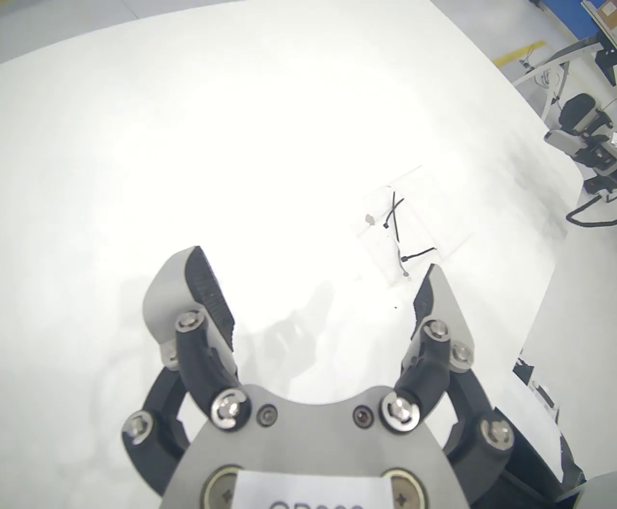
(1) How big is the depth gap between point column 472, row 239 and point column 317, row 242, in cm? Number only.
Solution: 7
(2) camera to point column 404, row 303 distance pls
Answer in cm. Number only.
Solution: 24
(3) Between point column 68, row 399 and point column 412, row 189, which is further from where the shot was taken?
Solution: point column 412, row 189
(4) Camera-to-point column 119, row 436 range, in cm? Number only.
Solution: 14
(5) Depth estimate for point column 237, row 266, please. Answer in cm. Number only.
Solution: 20
